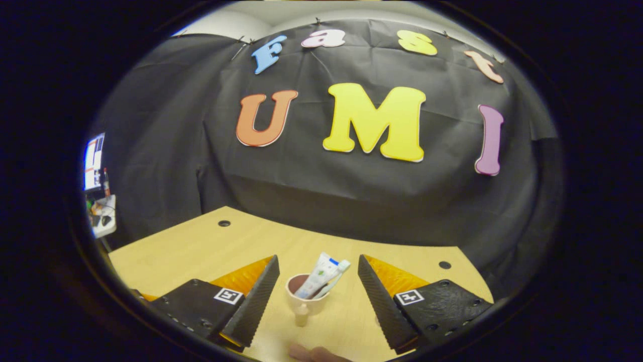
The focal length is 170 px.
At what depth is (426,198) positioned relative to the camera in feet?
1.589

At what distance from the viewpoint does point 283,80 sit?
0.621 m

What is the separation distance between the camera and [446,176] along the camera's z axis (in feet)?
1.434

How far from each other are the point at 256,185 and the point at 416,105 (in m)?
0.768

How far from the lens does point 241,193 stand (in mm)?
751

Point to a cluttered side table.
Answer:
(103,221)

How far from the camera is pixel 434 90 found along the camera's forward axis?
0.401 meters

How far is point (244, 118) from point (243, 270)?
0.842 meters

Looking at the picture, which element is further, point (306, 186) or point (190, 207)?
point (190, 207)

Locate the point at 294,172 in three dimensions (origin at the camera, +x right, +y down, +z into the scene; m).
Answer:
(-0.115, -0.058, 0.643)

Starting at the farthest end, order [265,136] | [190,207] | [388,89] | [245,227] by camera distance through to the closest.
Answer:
[190,207], [265,136], [245,227], [388,89]

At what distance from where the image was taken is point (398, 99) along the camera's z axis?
1.523 ft

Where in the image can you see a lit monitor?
(93,162)

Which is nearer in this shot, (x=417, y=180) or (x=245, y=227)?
(x=417, y=180)

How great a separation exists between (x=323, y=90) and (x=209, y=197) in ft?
3.167

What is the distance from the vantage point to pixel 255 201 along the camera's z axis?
2.391 feet

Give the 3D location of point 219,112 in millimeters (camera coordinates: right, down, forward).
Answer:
(-627, -501, 738)

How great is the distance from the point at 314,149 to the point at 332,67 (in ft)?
1.462

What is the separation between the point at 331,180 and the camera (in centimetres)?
60.0
